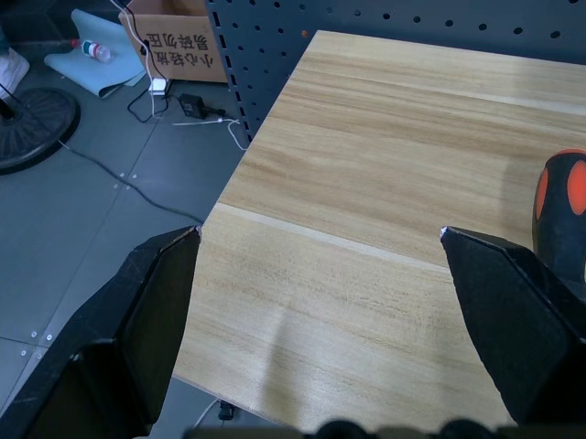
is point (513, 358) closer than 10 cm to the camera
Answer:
Yep
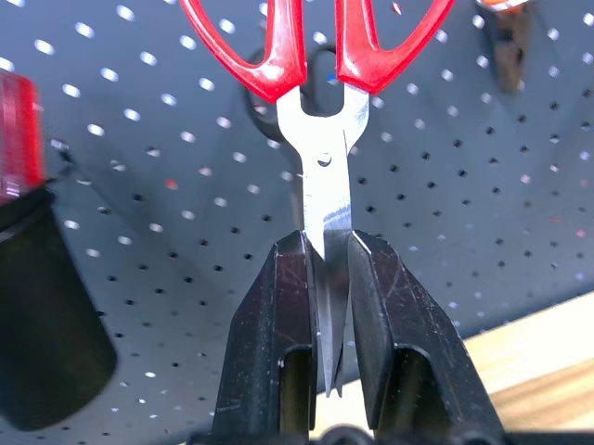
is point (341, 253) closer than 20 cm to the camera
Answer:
Yep
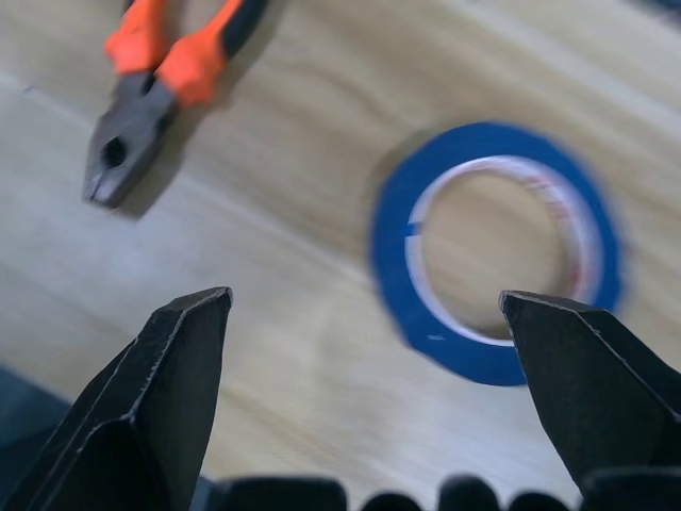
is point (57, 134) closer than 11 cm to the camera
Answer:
Nope
